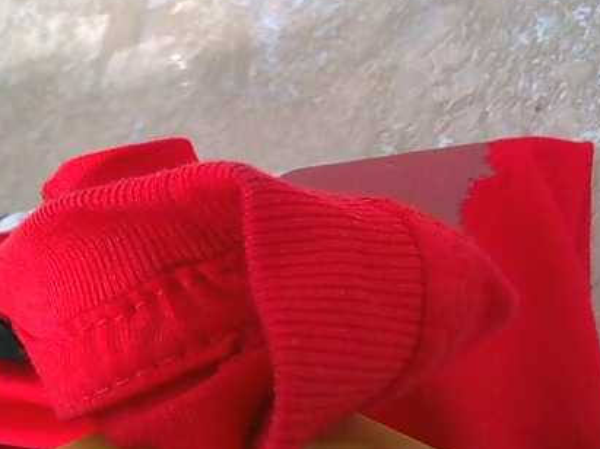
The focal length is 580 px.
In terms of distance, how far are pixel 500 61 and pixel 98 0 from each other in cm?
13.9

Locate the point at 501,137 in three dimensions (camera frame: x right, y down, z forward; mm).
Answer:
(45, -20, 134)

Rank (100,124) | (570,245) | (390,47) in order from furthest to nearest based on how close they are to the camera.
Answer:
(100,124), (390,47), (570,245)

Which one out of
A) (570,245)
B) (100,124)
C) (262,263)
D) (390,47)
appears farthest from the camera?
(100,124)

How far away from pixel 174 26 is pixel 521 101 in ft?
0.352

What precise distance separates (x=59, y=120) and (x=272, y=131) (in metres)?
0.090

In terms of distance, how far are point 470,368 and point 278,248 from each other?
0.255ft

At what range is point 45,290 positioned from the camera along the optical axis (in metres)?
0.070

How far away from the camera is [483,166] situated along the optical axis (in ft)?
0.430

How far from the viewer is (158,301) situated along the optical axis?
67 mm

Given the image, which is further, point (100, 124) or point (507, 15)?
point (100, 124)

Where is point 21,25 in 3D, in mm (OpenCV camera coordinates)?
(-111, -79, 216)

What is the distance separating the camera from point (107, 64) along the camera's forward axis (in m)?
0.192

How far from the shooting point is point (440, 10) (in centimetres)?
14.3

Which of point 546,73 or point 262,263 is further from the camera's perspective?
point 546,73

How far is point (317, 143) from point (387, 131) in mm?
19

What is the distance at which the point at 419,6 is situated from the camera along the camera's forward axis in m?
0.145

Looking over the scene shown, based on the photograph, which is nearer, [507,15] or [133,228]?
[133,228]

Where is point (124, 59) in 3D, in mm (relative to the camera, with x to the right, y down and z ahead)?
(-59, -56, 189)

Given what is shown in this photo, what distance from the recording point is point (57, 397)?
0.224ft

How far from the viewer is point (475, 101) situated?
0.137 metres

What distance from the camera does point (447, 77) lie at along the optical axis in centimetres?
14.1

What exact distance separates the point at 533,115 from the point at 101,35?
0.470 feet
